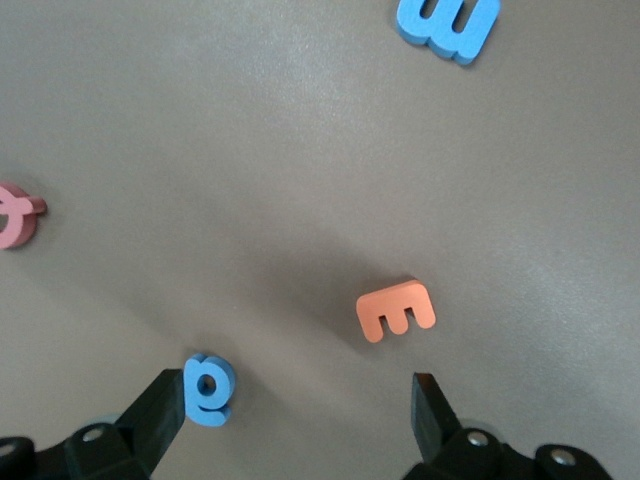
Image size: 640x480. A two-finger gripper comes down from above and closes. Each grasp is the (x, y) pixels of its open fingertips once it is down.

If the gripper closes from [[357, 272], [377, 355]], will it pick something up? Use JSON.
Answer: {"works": true}

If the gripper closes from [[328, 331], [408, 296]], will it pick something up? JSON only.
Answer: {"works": false, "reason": "finger_hits_object"}

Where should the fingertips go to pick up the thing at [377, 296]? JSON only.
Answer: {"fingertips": [[378, 262], [409, 351]]}

